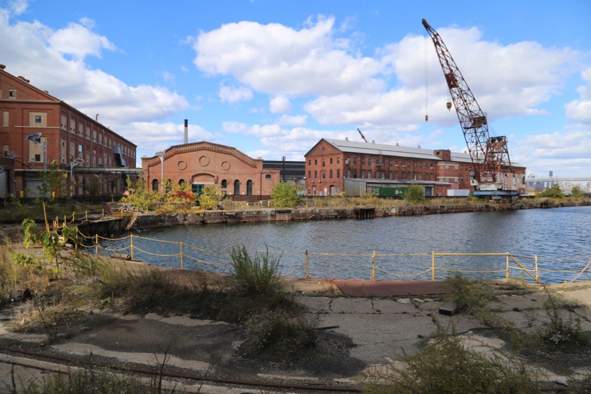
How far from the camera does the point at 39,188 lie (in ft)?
81.0

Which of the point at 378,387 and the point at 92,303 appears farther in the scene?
the point at 92,303

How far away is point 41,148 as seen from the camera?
43.6m

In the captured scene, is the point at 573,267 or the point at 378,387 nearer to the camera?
the point at 378,387

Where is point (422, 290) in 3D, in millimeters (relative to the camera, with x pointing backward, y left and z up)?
(-8531, -3004, -2214)

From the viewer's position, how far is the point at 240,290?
269 inches

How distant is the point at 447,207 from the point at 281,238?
3769cm

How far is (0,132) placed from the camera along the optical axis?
42.9 m

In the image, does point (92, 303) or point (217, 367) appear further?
point (92, 303)

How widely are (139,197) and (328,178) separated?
133 feet

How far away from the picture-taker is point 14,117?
43.3 m

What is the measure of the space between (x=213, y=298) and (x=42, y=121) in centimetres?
4855

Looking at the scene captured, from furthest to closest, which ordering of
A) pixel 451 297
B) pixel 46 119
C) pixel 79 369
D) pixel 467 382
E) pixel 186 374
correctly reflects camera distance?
pixel 46 119 > pixel 451 297 > pixel 186 374 > pixel 79 369 > pixel 467 382

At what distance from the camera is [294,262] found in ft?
55.7

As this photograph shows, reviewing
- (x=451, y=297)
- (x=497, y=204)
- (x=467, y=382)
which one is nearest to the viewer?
(x=467, y=382)

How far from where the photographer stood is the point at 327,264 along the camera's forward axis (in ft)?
53.9

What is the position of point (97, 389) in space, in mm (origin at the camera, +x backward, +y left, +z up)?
(-3498, 1913, -1857)

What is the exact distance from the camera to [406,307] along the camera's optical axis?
7.25 meters

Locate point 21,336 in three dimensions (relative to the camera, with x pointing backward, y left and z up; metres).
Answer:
(-5.55, 4.22, -2.14)

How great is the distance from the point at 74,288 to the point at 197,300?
2750mm

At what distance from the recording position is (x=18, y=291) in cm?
754

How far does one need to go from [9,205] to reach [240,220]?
58.7ft

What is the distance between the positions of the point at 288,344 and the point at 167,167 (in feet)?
157
